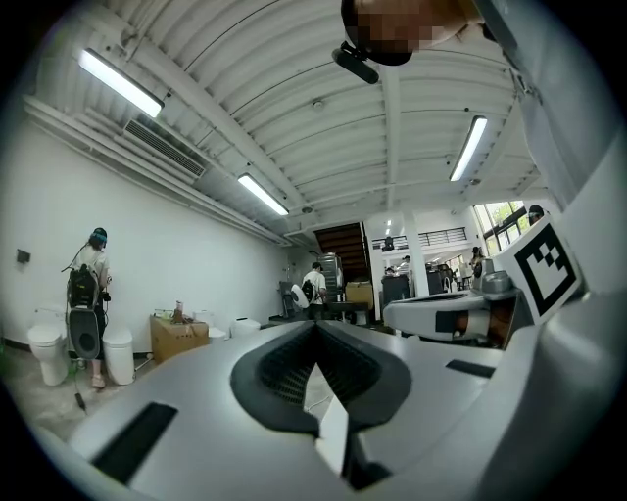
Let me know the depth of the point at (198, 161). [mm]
1676 mm.

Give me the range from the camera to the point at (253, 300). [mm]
3247 mm.

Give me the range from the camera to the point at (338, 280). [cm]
335.2 cm.

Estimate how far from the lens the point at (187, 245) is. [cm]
203.2 cm.

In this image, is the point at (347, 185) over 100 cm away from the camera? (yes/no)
Yes.

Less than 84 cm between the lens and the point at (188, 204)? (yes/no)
No.

